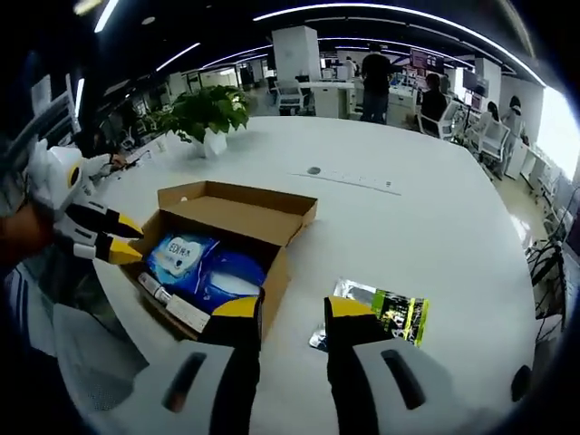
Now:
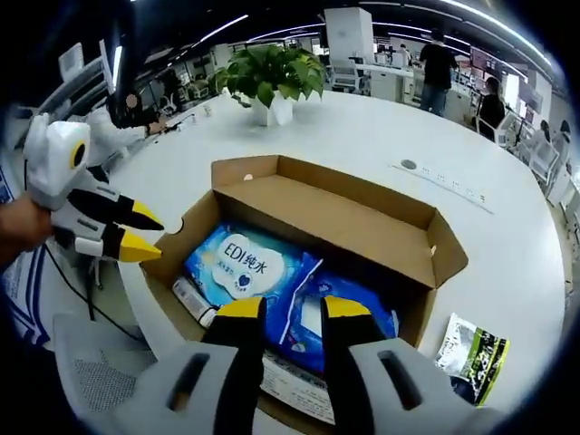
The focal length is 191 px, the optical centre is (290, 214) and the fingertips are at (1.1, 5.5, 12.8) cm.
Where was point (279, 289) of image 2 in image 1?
[196, 264]
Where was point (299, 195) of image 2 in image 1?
[219, 207]
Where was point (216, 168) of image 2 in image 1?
[161, 194]
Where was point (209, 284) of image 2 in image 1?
[160, 271]
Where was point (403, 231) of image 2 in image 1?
[286, 219]
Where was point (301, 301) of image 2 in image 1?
[210, 269]
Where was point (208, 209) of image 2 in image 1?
[158, 223]
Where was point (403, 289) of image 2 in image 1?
[267, 251]
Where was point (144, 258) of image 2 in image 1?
[129, 260]
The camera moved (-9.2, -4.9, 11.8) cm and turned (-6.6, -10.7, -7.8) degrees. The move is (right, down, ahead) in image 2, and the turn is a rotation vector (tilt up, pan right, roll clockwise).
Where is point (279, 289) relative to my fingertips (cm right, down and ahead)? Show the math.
Same point in image 1: (196, 264)
Lens distortion: significant, but it mostly cancels in the depth
Without the rotation = (196, 264) rotated by (6.6, 10.7, 7.8) degrees = (234, 229)
Disparity in y = 229 - 289 = -60 px
Pixels from centre = 229 - 214 = 15 px
Depth = (focal length * move down - pixels from centre * move ahead) / disparity = (191 * (-4.9) - 15 * 11.8) / (-60) = (-935.9 - 177) / (-60) = -1112.9 / (-60) = 18.5 cm
Right of the camera ≈ -1.1 cm
Down from the camera ≈ 7.7 cm
Offset = (right, down, depth) - fingertips = (-1.1, 7.7, 18.5) - (1.1, 5.5, 12.8) = (-2.2, 2.2, 5.7) cm
Between the fingers? no
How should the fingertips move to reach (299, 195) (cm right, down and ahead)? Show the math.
Same point in image 1: (219, 207)
Lens distortion: too large to triangulate
Depth by eye ≈ 28.3 cm
Right of the camera = (x - centre x) * depth / focal length = (299 - 290) * 28.3 / 191 = 1.3 cm
Down from the camera = (y - centre y) * depth / focal length = (195 - 214) * 28.3 / 191 = -2.8 cm
Offset = (right, down, depth) - fingertips = (1.3, -2.8, 28.3) - (1.1, 5.5, 12.8) = (0.2, -8.3, 15.5) cm
Between the fingers? no
